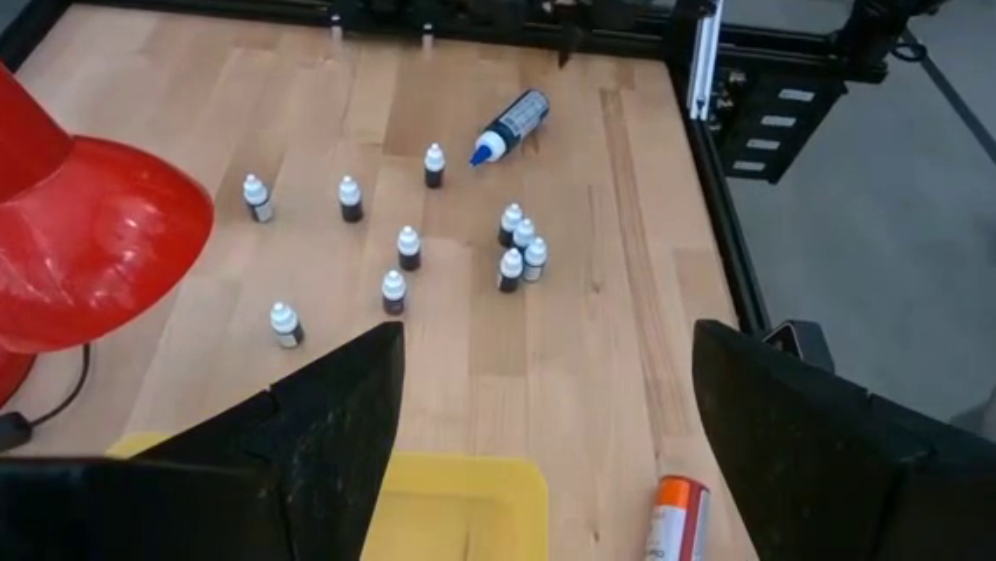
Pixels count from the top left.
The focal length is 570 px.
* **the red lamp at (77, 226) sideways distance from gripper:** left 20.1 cm
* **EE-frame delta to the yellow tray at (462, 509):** left 3.6 cm, down 23.7 cm and forward 20.1 cm
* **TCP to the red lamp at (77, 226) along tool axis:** 14.4 cm
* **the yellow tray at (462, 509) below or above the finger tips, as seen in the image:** below
